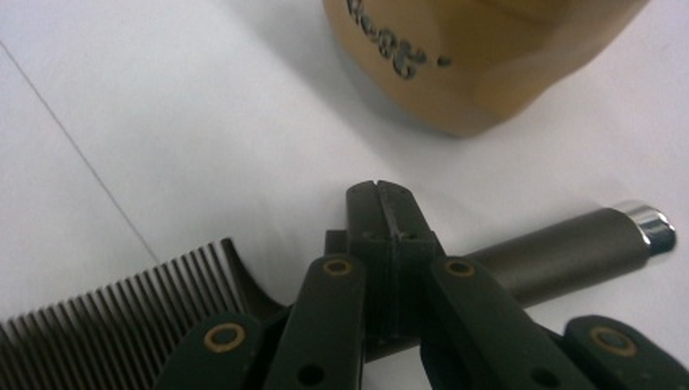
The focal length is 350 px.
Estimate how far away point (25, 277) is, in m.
0.113
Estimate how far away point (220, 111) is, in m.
0.122
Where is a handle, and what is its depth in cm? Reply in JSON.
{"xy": [569, 244], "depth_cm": 10.1}
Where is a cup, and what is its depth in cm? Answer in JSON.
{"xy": [488, 57], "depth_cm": 7.3}
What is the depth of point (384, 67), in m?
0.098
